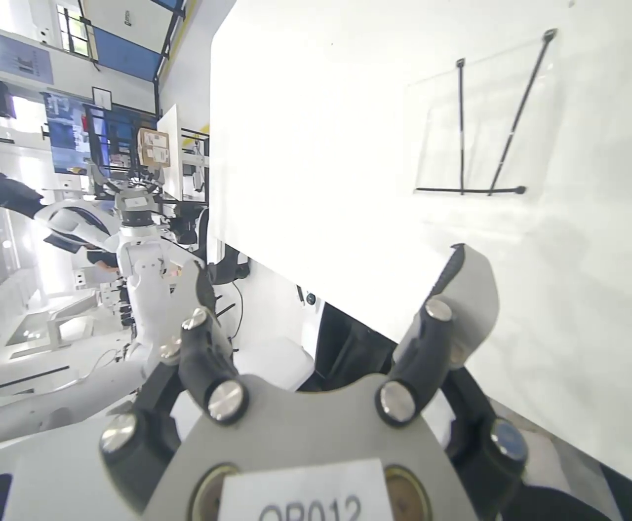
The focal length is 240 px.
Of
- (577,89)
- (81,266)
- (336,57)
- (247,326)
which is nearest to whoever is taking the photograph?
(577,89)

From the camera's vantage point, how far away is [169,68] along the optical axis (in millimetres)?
3579

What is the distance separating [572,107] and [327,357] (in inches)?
36.13

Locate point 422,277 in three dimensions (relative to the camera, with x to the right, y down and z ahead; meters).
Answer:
(0.107, 0.029, 0.232)

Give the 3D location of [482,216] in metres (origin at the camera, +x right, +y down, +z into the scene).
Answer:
(0.139, -0.028, 0.191)

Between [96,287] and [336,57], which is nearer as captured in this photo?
[336,57]

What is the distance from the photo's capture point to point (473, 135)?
0.633ft

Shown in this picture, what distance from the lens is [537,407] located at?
6.70 inches

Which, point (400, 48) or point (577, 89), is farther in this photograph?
point (400, 48)

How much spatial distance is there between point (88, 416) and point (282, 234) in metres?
0.622

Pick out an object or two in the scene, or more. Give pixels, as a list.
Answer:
- clear sheet (487, 97)

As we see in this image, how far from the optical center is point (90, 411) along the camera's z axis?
1.635ft

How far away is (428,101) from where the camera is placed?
21.8 centimetres

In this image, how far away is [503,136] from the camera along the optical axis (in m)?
0.178

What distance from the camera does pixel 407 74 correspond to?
23.1cm

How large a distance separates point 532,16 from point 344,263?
0.269 meters

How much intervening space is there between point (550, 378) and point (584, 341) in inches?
1.46

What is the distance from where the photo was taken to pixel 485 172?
0.188 metres
